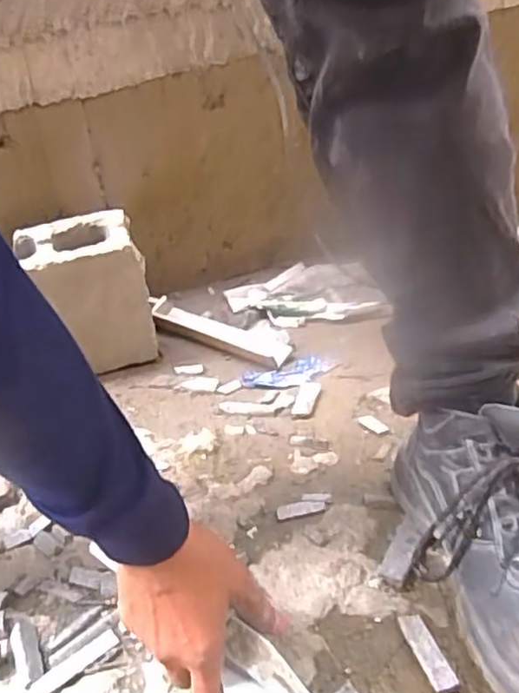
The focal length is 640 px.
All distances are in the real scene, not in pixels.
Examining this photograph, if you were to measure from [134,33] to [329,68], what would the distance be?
26.88 inches

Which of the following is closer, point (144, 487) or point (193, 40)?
point (144, 487)

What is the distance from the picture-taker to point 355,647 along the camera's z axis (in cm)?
48.6

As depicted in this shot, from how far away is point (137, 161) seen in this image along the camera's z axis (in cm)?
102.9

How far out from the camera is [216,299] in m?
1.126

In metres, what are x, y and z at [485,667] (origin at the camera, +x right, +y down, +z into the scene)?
(0.154, 0.221, 0.443)

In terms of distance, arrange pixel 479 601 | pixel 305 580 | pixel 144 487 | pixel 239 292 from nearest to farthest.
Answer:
1. pixel 144 487
2. pixel 479 601
3. pixel 305 580
4. pixel 239 292

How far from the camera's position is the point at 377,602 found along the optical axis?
517 mm

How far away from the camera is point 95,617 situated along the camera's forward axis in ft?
1.691

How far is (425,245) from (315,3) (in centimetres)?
15.4

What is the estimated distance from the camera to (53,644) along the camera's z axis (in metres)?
0.495

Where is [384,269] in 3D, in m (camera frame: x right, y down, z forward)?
(0.079, -0.048, 0.435)

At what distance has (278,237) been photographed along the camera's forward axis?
1.167 meters

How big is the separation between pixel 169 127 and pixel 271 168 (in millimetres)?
180

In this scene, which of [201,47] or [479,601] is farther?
[201,47]

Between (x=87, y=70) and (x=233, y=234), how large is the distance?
34.4 cm

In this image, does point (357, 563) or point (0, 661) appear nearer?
point (0, 661)

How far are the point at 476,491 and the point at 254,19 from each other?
0.789 meters

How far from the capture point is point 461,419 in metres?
0.492

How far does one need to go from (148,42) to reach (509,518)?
0.832m

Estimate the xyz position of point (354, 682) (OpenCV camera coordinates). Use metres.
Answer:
(0.068, 0.244, 0.458)

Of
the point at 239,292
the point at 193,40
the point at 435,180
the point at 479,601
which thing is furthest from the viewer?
the point at 239,292

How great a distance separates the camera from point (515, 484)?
1.558 ft
